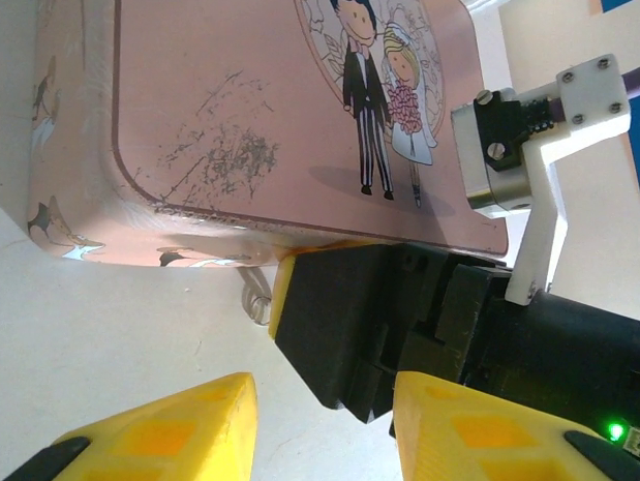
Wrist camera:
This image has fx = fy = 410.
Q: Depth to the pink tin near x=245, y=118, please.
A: 13 cm
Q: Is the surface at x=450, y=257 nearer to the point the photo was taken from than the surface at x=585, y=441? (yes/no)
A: no
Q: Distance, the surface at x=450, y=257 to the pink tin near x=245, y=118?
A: 8 cm
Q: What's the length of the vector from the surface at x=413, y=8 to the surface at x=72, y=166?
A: 19 cm
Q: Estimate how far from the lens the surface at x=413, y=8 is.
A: 22 cm
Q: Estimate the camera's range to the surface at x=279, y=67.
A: 14 cm
